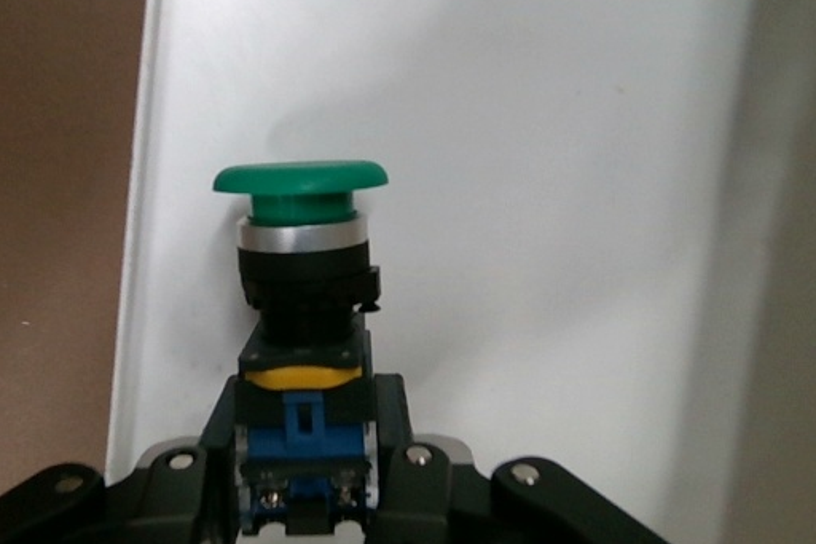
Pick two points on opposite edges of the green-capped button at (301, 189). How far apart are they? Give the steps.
Real size ≈ 1.3 cm
Opposite edges: (300, 163), (303, 224)
Size in the image = √((303 − 300)² + (224 − 163)²) = 61 px
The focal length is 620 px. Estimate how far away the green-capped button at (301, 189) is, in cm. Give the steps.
Depth = focal length × real size / size in the image = 620 × 1.3 / 61 = 13.2 cm
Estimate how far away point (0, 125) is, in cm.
23.5
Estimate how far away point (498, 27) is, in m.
0.18
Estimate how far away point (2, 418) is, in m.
0.25
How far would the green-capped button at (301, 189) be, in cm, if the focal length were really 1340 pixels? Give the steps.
Depth = focal length × real size / size in the image = 1340 × 1.3 / 61 = 28.6 cm
